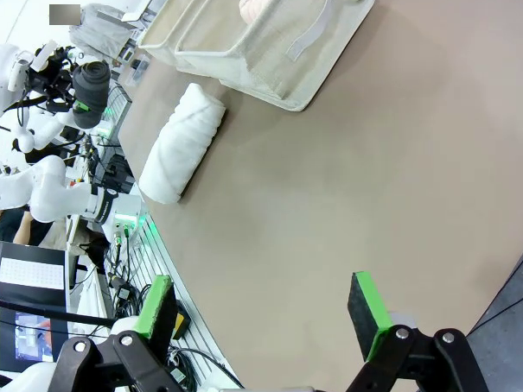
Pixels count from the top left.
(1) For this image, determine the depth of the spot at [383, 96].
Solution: 32.3 cm
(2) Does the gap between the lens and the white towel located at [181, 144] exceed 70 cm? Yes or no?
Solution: No
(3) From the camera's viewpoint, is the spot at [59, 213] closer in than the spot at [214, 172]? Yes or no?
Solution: No
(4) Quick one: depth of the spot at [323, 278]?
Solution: 31.7 cm
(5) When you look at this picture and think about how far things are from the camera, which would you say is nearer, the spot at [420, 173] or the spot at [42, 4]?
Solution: The spot at [420, 173]
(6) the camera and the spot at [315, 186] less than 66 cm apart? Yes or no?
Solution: Yes
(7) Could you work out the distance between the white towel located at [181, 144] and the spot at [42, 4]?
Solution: 494.4 cm
